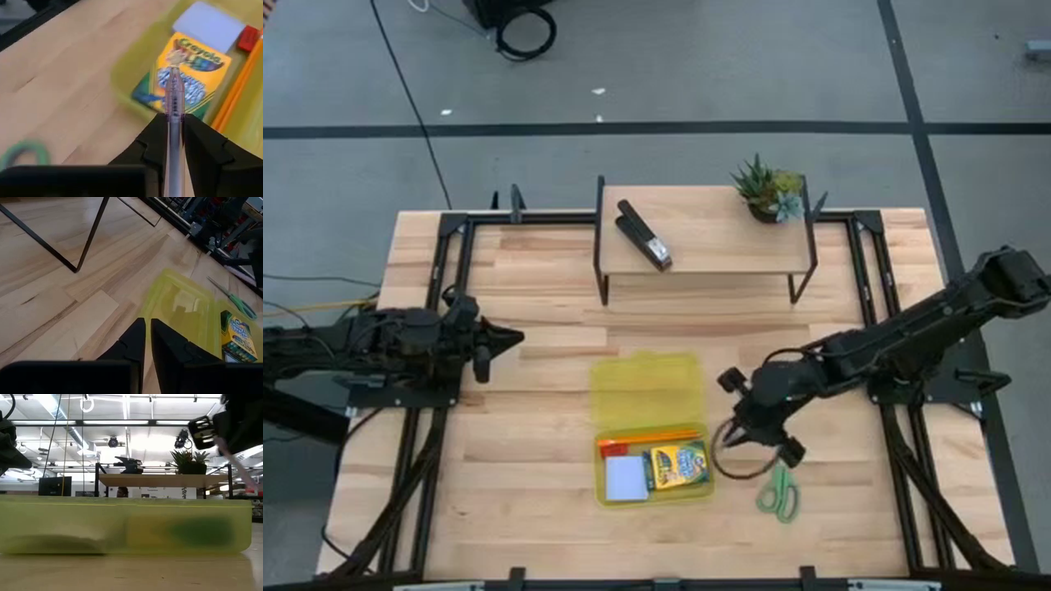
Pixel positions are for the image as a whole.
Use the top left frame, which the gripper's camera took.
Prompt: Which of the orange pencil at pixel (242, 79) and the purple pen at pixel (173, 91) is at the front, depth-wise?
Response: In this photo, of the orange pencil at pixel (242, 79) and the purple pen at pixel (173, 91), the one closer to the camera is the purple pen.

Prompt: How far from the pale blue notepad at pixel (206, 24) is the crayon box at pixel (186, 75)?
Response: The crayon box at pixel (186, 75) and the pale blue notepad at pixel (206, 24) sit about 3.8 inches from each other.

Prompt: Is the red eraser at pixel (248, 37) more than 0.43 inches in width?
Response: yes

